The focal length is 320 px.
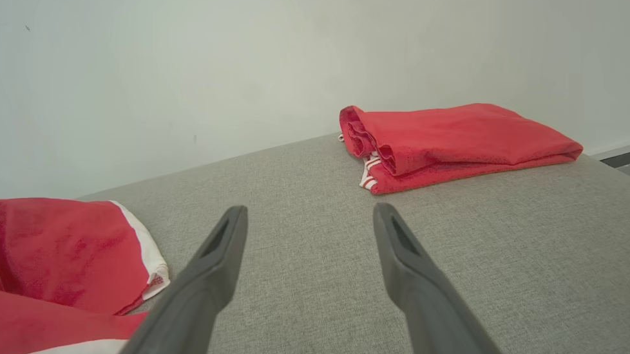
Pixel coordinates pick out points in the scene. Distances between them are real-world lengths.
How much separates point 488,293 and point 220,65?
546 millimetres

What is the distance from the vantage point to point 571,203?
242 mm

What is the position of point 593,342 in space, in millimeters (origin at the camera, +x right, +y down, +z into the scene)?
(146, 86, 150)

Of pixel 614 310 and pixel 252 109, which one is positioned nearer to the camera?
pixel 614 310

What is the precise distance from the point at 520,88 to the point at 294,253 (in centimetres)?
64.1

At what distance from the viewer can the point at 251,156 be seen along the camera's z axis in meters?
0.462

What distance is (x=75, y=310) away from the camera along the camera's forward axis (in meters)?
0.202

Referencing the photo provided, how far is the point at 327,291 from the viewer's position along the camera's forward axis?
0.212 m

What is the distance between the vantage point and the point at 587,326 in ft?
0.518

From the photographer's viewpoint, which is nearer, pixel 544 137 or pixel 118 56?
pixel 544 137

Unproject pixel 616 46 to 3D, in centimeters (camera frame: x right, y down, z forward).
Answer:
(61.8, -26.9, 63.3)

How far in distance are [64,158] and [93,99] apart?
13.8 cm

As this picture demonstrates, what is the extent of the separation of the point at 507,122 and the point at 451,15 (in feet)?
1.121

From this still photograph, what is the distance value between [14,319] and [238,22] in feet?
1.673

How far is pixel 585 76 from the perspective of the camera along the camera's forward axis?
25.64 inches

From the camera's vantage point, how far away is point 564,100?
2.184ft

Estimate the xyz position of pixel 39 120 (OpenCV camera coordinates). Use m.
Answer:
(-0.495, -0.103, 0.574)

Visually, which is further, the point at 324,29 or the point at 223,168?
the point at 324,29

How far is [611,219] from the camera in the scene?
22.0 centimetres

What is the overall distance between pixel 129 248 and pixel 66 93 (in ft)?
1.476

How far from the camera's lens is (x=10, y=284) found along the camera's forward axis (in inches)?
8.83

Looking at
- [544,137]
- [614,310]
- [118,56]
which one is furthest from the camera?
[118,56]

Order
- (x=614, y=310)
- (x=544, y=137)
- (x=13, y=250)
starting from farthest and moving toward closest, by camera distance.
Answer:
(x=544, y=137), (x=13, y=250), (x=614, y=310)
